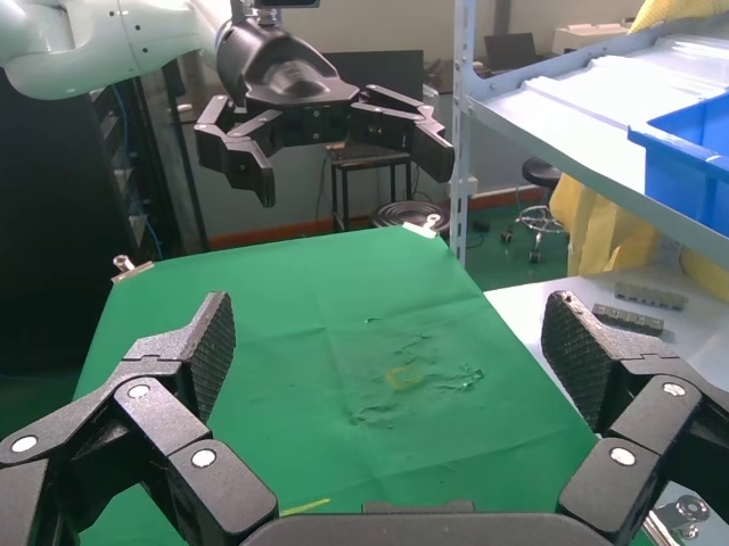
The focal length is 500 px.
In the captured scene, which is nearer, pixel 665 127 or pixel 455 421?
pixel 665 127

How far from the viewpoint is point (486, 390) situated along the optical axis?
1.895ft

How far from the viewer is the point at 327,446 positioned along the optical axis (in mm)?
526

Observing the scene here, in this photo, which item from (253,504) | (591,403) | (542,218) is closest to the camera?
(253,504)

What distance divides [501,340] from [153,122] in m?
1.687

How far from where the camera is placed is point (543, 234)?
2.290 m

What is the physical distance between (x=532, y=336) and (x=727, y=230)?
45.9 centimetres

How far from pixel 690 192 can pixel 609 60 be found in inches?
17.43

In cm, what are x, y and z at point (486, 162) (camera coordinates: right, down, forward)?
(59.0, -53.6, 240.4)

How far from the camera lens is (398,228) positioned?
3.009 feet

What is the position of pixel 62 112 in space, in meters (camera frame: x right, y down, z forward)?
(-0.862, -0.460, 1.406)

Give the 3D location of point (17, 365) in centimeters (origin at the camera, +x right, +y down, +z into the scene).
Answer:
(-127.1, 34.0, 179.5)

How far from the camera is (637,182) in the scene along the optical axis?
424mm

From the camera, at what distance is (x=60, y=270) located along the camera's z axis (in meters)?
1.649

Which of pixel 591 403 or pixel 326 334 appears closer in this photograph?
pixel 591 403

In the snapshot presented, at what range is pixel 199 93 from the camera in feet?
6.837

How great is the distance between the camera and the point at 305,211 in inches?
95.25

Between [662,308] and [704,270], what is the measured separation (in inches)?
5.10

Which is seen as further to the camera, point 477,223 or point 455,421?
point 477,223

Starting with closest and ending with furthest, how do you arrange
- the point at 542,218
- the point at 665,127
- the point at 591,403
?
the point at 591,403 < the point at 665,127 < the point at 542,218

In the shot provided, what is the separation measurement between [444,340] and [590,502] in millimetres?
591

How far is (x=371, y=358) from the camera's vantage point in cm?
63.5

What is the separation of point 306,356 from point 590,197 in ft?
1.895
